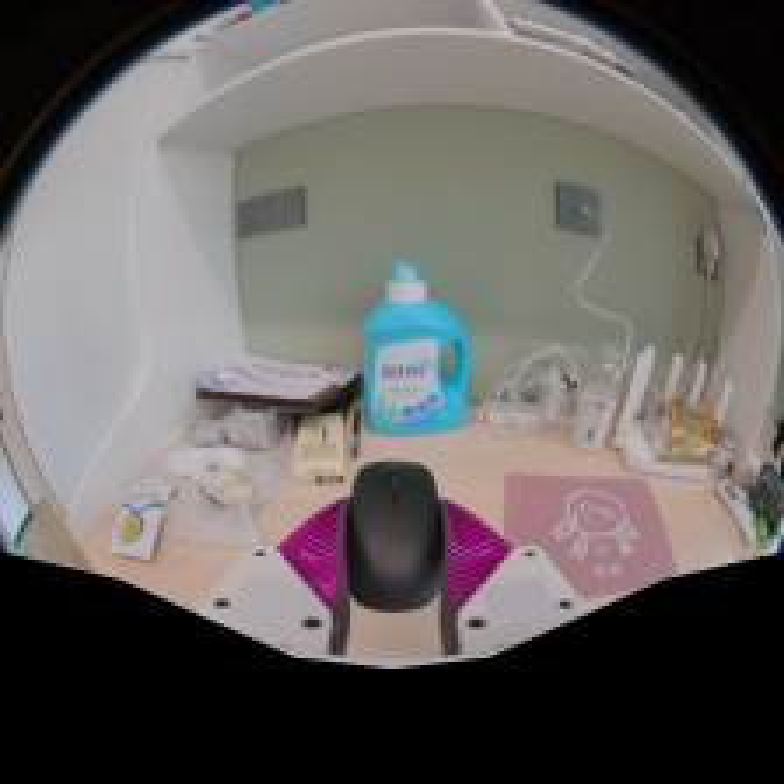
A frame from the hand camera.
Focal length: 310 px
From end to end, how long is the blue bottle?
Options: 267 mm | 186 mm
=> 267 mm
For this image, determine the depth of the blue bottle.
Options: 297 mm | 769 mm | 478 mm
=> 478 mm
